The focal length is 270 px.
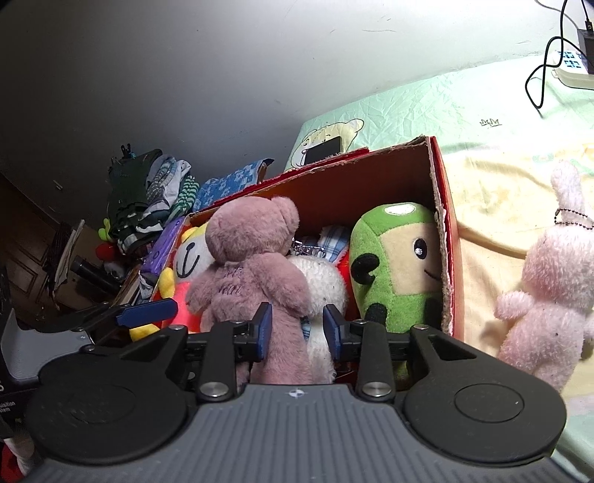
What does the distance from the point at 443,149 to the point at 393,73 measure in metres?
0.25

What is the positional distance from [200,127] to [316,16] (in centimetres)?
44.2

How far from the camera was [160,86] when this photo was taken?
1.924 feet

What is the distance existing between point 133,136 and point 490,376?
1.00 metres

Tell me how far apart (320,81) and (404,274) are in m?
0.51

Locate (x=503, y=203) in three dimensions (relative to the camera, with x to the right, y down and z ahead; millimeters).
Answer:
(219, -40, 233)

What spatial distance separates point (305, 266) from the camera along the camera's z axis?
7.88 inches

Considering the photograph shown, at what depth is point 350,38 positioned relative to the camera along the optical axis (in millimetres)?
417

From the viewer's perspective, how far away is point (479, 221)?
0.784 feet

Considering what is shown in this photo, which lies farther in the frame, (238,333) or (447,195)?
(447,195)

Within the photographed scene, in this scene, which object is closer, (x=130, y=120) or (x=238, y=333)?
(x=238, y=333)

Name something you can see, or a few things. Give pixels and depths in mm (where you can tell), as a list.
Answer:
- red cardboard box (444, 208): 134 mm
- white plush (323, 282): 191 mm
- mauve bear (256, 268): 179 mm
- phone (322, 149): 462 mm
- green plush (397, 268): 156 mm
- pink rabbit (550, 290)

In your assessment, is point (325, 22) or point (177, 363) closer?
point (177, 363)

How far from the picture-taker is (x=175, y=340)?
0.259 ft

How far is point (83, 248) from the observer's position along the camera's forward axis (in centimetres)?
89.4

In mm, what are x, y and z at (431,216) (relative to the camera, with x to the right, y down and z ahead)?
(90, -16, 171)

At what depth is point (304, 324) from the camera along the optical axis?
0.616 ft

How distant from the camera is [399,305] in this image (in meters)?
0.15
